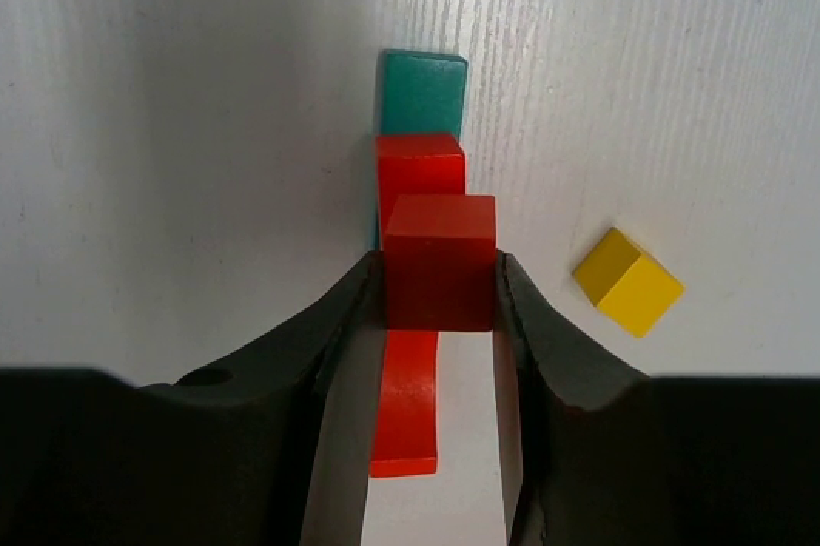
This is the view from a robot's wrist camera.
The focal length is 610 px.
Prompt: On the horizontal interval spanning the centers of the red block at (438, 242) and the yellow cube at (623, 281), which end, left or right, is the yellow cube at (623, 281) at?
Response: Right

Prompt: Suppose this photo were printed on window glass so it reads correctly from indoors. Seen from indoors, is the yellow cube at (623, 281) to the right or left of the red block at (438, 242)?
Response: Right

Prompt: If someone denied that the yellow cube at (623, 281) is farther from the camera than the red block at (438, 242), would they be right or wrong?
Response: Wrong

